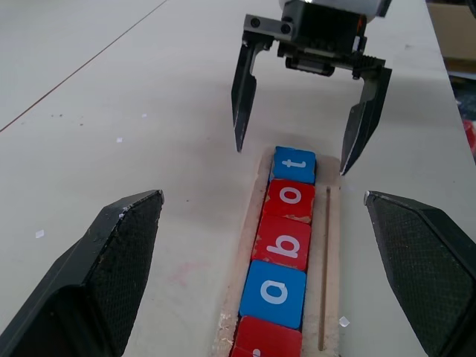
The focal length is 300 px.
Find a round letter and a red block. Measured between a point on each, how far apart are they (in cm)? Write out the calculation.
Round letter: at (273, 292), depth ≈ 15.5 cm
Red block: at (265, 343), depth ≈ 13.8 cm
Offset across the image ≈ 1.9 cm
Depth offset = 15.5 - 13.8 = 1.7 cm
Total distance = sqrt(offset across the image^2 + depth offset^2) = sqrt(1.9^2 + 1.7^2) = 2.5 cm
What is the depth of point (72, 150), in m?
0.23
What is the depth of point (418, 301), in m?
0.07
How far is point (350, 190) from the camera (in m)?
0.21
